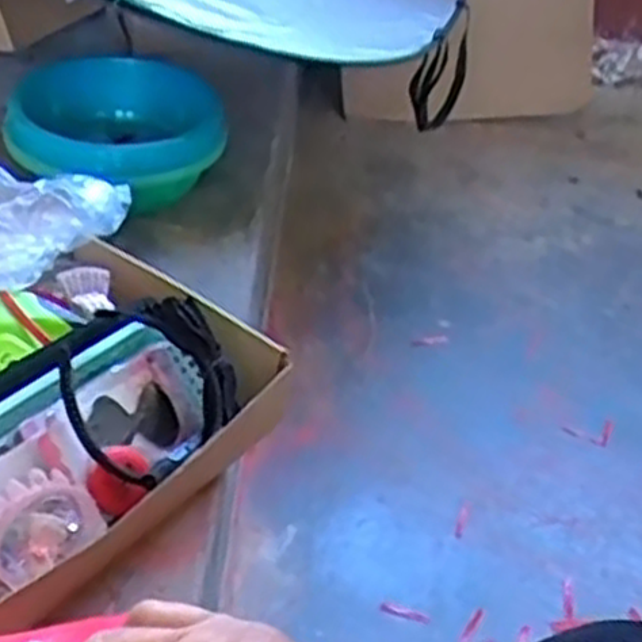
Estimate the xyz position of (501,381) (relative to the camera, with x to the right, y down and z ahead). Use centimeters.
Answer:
(22.8, 7.7, 123.2)

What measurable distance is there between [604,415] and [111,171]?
65.6cm

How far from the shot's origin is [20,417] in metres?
0.722

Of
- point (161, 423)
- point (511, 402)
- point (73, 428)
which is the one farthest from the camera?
point (511, 402)

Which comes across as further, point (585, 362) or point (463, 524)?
point (585, 362)

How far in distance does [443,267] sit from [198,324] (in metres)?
0.737

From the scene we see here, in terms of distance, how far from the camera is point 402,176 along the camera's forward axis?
5.479 ft

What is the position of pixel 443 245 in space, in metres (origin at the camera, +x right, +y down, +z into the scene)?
(0.189, -0.115, 1.520)

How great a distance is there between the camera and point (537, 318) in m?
1.368

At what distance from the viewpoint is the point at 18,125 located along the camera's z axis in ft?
3.571

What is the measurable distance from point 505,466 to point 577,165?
79.5 centimetres

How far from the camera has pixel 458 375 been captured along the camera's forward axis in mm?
1245

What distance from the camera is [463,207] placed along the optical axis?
1636 mm

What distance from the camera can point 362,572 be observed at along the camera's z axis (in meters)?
0.999

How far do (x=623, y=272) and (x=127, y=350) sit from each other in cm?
87.8

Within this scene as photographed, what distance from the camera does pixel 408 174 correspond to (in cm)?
168.9

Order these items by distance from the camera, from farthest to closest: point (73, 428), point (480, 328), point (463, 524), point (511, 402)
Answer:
point (480, 328)
point (511, 402)
point (463, 524)
point (73, 428)

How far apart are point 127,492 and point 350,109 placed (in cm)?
122.2

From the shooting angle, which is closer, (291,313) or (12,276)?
(12,276)

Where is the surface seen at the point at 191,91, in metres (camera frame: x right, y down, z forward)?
(-0.155, -0.274, 1.200)

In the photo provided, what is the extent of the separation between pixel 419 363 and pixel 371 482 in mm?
234

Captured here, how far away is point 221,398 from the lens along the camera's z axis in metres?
0.802

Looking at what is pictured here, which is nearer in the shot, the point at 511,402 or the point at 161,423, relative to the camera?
the point at 161,423
